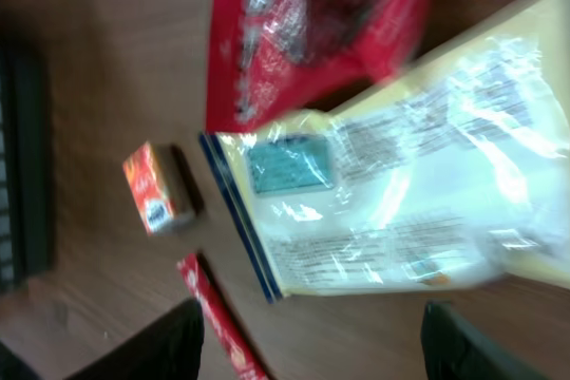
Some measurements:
<question>how much sideways and how much vertical for the gripper to target the red packet located at <246, 363>
Use a full sentence.</question>
<answer>To center the red packet located at <246, 363> on the tool axis, the gripper moves 6.0 cm to the left and 19.7 cm down.</answer>
<question>How far must you still advance to be level with the red packet located at <246, 363>? Use a full sentence.</question>
<answer>The approach depth from the fingertips to the red packet located at <246, 363> is about 14.0 cm.</answer>
